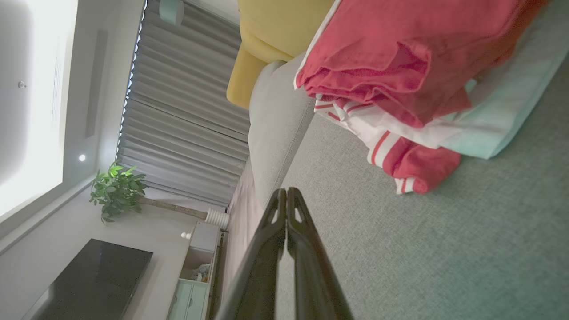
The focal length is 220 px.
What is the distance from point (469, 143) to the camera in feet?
0.366

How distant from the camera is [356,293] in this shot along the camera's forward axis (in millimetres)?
162

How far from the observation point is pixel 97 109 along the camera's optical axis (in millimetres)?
3075

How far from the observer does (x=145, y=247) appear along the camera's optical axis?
9.252 ft

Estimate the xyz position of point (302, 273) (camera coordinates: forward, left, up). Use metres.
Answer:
(0.064, -0.005, -0.028)

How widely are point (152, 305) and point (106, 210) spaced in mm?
1529

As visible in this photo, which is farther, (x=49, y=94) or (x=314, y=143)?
(x=49, y=94)

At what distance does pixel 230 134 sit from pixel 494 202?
387.9 cm

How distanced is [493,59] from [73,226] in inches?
147.71

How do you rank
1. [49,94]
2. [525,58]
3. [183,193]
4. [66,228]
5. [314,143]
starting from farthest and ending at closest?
[183,193], [66,228], [49,94], [314,143], [525,58]

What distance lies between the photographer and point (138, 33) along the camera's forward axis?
297.7cm

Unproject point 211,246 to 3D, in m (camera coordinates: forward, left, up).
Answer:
(2.855, 0.955, -0.906)

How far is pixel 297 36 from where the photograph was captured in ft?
2.890

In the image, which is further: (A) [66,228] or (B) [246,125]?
(B) [246,125]

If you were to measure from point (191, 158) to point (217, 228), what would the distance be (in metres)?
1.411

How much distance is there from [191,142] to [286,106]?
3460mm

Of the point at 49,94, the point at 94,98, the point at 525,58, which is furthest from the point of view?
the point at 94,98

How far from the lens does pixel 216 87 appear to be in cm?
343.6

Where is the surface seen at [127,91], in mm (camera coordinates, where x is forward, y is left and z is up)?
(3235, 2377, 1300)

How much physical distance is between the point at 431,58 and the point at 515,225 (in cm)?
8.4

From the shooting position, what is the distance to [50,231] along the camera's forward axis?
2407 mm

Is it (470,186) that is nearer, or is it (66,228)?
(470,186)

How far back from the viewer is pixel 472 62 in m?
0.092
